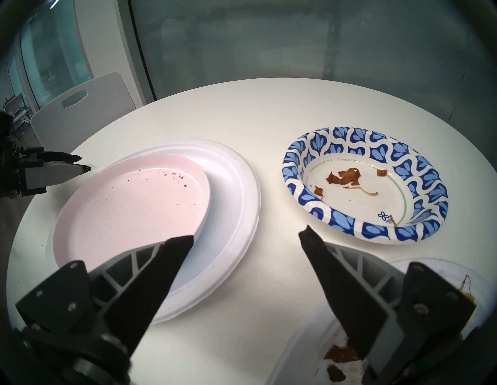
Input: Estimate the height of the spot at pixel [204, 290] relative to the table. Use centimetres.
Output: 2.0
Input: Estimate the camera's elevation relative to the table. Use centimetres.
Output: 17.0
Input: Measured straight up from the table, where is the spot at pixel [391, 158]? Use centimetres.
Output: 2.4
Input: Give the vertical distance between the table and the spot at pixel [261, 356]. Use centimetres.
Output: 0.0
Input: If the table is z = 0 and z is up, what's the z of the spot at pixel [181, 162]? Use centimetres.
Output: 1.9
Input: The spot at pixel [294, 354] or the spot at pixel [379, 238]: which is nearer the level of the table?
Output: spot at pixel [294, 354]
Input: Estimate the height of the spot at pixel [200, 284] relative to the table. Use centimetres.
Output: 2.0
